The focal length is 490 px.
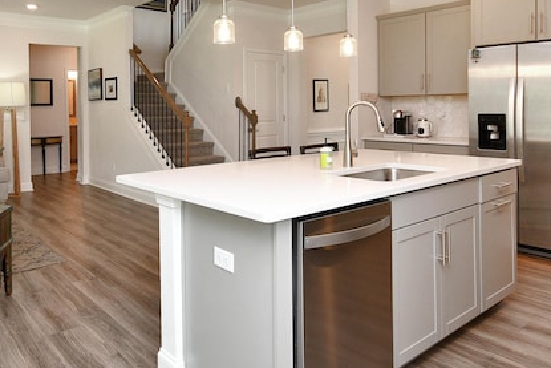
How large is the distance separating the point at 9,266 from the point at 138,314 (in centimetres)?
103

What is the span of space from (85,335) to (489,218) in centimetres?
242

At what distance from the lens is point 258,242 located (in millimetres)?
1833

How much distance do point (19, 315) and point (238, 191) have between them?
78.6 inches

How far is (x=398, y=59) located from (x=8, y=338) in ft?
14.5

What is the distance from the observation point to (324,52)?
8.00m

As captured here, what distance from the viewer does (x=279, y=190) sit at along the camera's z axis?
208 cm

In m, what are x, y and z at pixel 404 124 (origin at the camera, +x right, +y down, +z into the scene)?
(1.48, -0.69, 5.60)

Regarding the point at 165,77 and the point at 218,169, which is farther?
the point at 165,77

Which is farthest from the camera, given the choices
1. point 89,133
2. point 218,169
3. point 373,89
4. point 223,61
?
point 89,133

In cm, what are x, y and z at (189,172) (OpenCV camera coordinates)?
(-47, -7, 275)

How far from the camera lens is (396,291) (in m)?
2.25

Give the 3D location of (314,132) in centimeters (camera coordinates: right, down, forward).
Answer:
(62, -83, 787)

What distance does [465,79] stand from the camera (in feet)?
16.1

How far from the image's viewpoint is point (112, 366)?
2.57m

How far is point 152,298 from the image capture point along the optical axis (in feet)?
11.3

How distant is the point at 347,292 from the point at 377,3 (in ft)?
14.6

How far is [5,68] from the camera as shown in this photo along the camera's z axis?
7.54 m

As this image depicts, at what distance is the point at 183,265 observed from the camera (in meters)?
2.29

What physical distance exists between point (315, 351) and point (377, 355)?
0.42m

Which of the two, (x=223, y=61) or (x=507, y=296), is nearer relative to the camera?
(x=507, y=296)

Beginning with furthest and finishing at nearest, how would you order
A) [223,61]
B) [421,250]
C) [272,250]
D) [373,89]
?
[223,61] → [373,89] → [421,250] → [272,250]

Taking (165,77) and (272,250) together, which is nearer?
(272,250)
